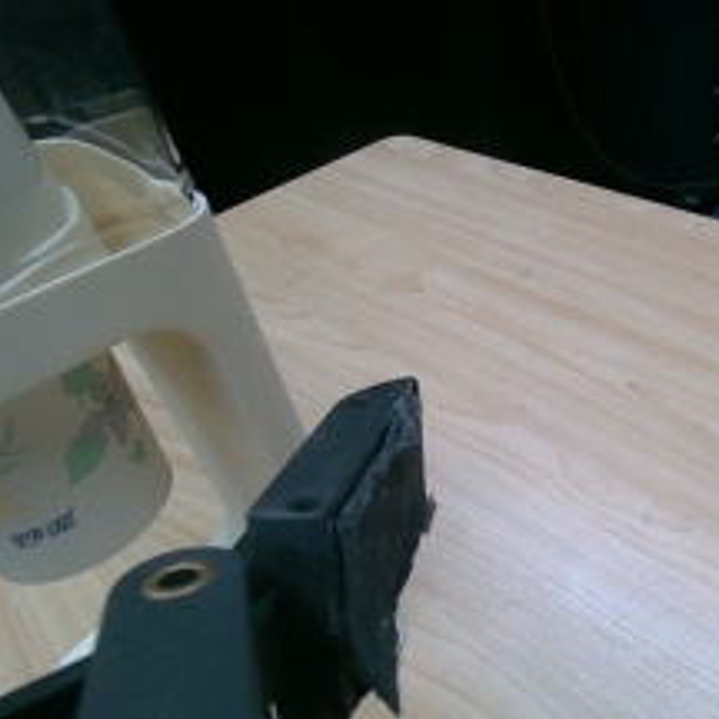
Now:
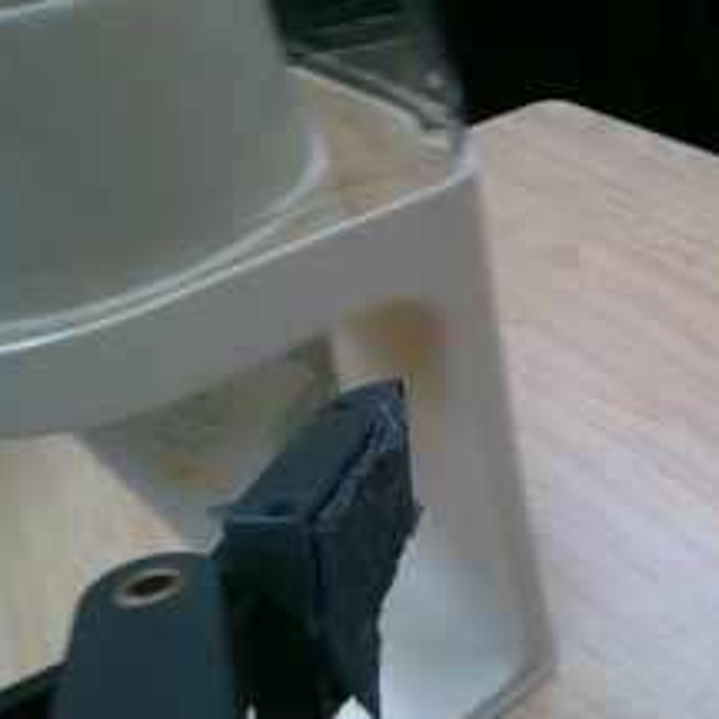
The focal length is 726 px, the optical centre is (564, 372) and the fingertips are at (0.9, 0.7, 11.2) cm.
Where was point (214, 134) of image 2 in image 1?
out of view
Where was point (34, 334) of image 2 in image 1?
out of view
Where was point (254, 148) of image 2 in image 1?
[7, 206]
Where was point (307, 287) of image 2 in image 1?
[67, 320]
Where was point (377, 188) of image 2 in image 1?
[131, 228]
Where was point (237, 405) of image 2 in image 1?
[18, 438]
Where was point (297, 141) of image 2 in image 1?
[53, 197]
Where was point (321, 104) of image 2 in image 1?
[80, 165]
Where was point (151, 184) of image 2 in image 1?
out of view
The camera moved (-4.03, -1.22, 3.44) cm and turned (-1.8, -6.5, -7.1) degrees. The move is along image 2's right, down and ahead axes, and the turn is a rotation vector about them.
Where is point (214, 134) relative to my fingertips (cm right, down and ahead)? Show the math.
In image 1: out of view, so can't triangulate
Depth ≈ 12.3 cm
Right of the camera = (x - centre x) * depth / focal length = (214 - 564) * 12.3 / 726 = -5.9 cm
Down from the camera = (y - centre y) * depth / focal length = (134 - 372) * 12.3 / 726 = -4.0 cm
From the fingertips = (right, down, depth) - fingertips = (-5.9, -4.0, 12.3) - (0.9, 0.7, 11.2) = (-6.8, -4.7, 1.1) cm
Would closing now pinch that exact spot? no
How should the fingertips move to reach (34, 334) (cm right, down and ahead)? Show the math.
In image 1: out of view, so can't triangulate
Depth ≈ 11.6 cm
Right of the camera = (x - centre x) * depth / focal length = (34 - 564) * 11.6 / 726 = -8.5 cm
Down from the camera = (y - centre y) * depth / focal length = (334 - 372) * 11.6 / 726 = -0.6 cm
From the fingertips = (right, down, depth) - fingertips = (-8.5, -0.6, 11.6) - (0.9, 0.7, 11.2) = (-9.4, -1.3, 0.4) cm
Would closing now pinch that exact spot? no
